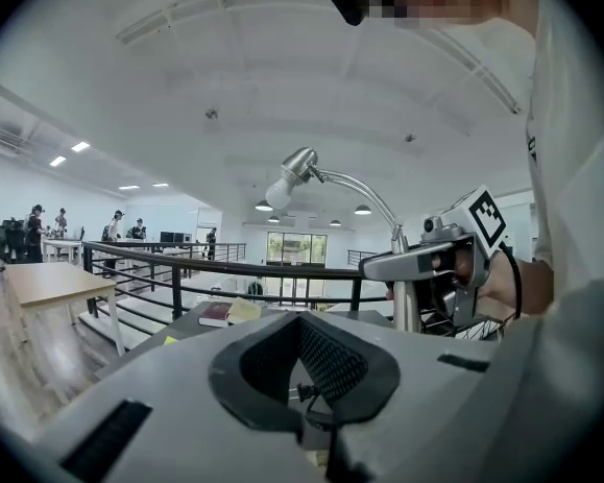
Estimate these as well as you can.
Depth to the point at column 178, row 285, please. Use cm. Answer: The point at column 178, row 285 sits 103.7 centimetres from the camera.
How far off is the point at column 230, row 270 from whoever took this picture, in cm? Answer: The camera is separated from the point at column 230, row 270 by 106.1 centimetres.
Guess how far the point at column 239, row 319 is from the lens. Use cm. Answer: The depth at the point at column 239, row 319 is 68.3 centimetres.
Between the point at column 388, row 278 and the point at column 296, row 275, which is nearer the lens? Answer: Looking at the point at column 296, row 275 and the point at column 388, row 278, what sits nearer the lens is the point at column 388, row 278.
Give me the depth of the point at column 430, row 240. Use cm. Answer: In camera coordinates, the point at column 430, row 240 has a depth of 19.1 centimetres.
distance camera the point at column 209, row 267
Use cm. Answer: The camera is separated from the point at column 209, row 267 by 103.5 centimetres.
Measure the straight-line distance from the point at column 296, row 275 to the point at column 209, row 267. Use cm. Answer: The segment joining the point at column 296, row 275 and the point at column 209, row 267 has a length of 64.4 centimetres.
